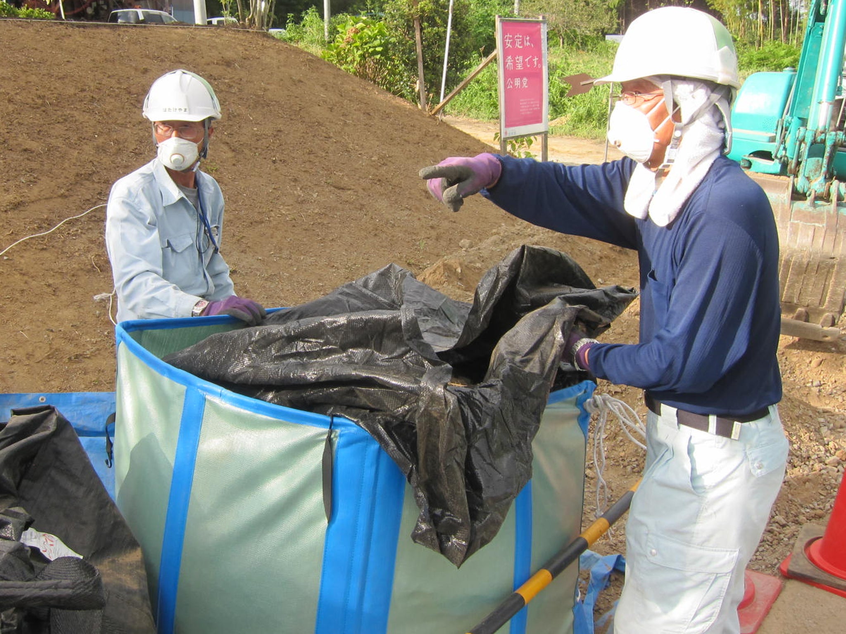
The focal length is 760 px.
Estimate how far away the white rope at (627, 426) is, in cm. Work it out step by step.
Edge pixels: (588, 399), (601, 514)
Physical size ≈ 33.0 cm
Size in the image = √((601 - 588)² + (514 - 399)²) = 116 px
Depth = focal length × physical size / size in the image = 760 × 33.0 / 116 = 216.2 cm
